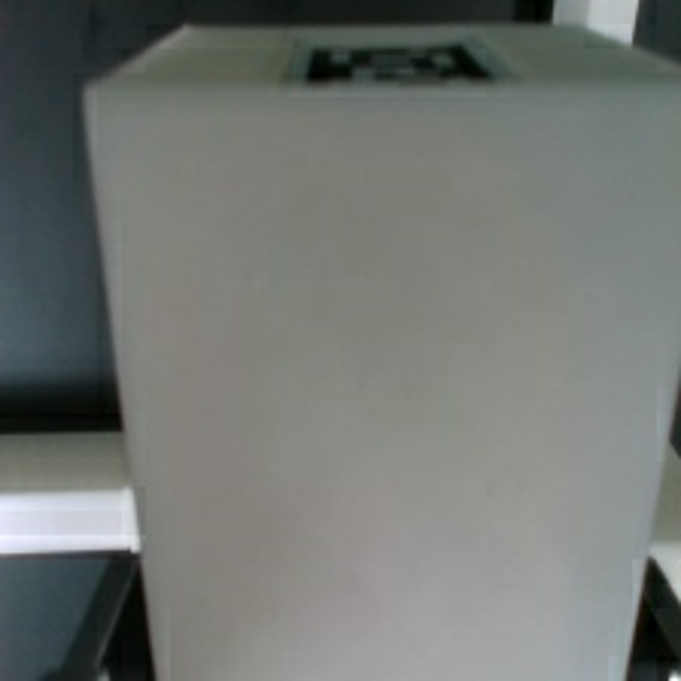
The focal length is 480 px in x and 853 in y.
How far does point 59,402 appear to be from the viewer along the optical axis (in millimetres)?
245

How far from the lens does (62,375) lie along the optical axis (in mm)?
243

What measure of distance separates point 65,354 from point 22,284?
26 mm

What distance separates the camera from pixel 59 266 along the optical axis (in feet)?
0.755

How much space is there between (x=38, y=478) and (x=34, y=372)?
30 millimetres

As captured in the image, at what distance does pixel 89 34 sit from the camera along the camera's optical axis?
20.7 centimetres

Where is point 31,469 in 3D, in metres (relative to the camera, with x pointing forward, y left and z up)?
(0.235, 0.153, -0.037)

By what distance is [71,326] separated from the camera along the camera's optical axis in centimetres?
23.8

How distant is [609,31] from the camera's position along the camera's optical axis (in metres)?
0.195

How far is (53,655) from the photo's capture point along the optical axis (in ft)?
0.936

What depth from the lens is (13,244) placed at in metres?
0.226

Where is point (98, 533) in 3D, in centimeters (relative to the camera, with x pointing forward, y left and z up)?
(23.8, 12.2, -5.5)

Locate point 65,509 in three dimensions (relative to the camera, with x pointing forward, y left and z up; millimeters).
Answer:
(234, 136, -47)

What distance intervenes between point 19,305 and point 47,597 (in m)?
0.103

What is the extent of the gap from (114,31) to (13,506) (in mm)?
135

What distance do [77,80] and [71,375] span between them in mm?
84

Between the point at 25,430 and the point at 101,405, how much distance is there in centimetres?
3.8

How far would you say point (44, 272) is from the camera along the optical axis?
0.230 m
